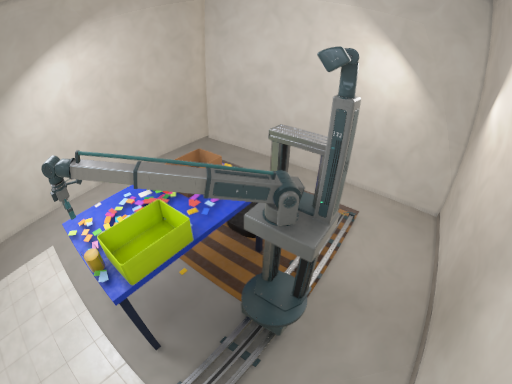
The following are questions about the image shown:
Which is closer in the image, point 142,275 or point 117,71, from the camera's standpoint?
point 142,275

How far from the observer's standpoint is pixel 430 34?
5.773 feet

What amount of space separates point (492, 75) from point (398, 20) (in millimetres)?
1137

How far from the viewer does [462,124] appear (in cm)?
197.0

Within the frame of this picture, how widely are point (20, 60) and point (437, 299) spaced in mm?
4617

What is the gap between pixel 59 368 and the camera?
1.037m

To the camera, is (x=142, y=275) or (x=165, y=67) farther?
(x=165, y=67)

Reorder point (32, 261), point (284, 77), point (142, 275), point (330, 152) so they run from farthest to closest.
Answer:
point (284, 77), point (32, 261), point (142, 275), point (330, 152)

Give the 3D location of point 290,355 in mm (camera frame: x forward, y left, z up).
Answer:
(1374, -226, -1071)

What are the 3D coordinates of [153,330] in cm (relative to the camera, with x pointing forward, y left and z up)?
(147.1, 72.8, -98.4)

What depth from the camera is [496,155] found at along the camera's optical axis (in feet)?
3.860

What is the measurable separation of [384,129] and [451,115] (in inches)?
33.13

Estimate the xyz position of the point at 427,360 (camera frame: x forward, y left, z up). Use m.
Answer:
(1.064, -1.104, -1.084)

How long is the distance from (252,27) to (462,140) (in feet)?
9.971

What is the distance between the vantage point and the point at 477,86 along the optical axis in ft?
5.519

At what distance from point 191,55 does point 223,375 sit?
13.653 feet

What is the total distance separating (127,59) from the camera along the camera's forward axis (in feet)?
8.872

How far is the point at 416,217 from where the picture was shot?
2.586m

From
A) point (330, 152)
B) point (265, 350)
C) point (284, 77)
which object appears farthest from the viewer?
point (284, 77)

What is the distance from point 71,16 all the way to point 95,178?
273.9 centimetres

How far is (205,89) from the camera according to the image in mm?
4086

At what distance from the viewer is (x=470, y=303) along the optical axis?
0.930 meters
